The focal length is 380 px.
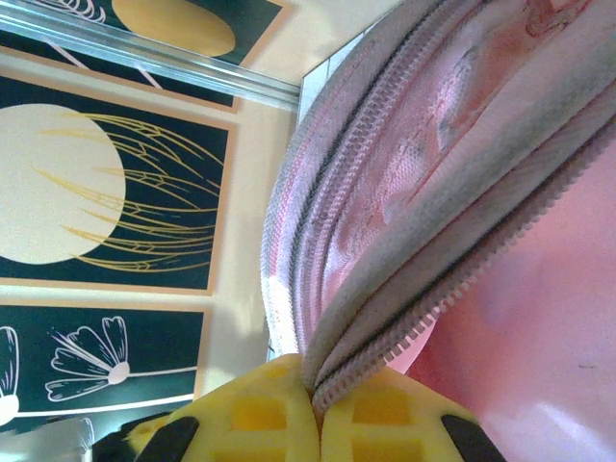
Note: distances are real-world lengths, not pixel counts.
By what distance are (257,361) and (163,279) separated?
25.1 cm

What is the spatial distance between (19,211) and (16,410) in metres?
0.317

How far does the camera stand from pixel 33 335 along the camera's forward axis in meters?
0.606

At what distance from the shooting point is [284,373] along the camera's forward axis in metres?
0.079

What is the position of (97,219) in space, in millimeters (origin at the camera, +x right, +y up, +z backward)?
(-354, 26, -637)

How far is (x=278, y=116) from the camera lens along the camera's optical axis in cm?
76.0

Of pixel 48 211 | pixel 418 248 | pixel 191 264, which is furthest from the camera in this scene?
pixel 191 264

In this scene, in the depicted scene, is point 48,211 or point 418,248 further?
point 48,211

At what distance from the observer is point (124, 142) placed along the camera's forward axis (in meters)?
0.648

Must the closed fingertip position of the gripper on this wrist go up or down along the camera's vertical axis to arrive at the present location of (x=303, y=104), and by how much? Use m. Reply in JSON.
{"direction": "up", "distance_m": 0.269}

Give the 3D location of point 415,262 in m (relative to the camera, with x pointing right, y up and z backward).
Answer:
(0.019, -0.005, -0.068)

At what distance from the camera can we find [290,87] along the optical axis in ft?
2.426

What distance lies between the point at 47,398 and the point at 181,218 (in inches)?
14.39

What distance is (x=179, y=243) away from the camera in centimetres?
69.5

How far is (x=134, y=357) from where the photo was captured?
672 millimetres

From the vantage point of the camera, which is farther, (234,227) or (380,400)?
(234,227)

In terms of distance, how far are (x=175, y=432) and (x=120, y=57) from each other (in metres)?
0.718

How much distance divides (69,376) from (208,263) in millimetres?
294

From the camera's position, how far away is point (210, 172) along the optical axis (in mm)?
711

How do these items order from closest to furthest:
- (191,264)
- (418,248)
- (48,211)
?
(418,248)
(48,211)
(191,264)

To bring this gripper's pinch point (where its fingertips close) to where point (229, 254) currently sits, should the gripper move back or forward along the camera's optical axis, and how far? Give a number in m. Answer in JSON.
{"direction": "forward", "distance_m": 0.641}

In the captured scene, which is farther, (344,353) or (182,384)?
(182,384)

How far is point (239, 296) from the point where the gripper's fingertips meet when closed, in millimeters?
673

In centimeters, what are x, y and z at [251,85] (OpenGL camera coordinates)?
(-10.6, 28.4, -71.7)

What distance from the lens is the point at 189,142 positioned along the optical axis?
69.3 cm

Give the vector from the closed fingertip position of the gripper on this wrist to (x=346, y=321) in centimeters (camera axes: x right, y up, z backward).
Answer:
(0.5, 1.8, 2.1)

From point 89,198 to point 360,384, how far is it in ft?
2.225
